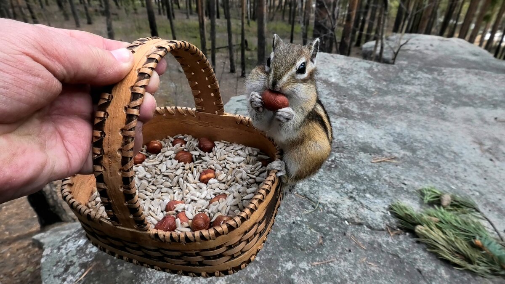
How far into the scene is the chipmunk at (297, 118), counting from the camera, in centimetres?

About 27.5 cm from the camera.

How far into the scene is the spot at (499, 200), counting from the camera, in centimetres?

About 35.9 cm from the camera.

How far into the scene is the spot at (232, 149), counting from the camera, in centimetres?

About 34.1 cm from the camera.

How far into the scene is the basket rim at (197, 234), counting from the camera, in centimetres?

About 20.6 cm from the camera.

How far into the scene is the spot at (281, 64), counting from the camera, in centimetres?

About 25.6 cm from the camera.

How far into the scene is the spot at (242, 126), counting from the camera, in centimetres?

About 33.9 cm from the camera.

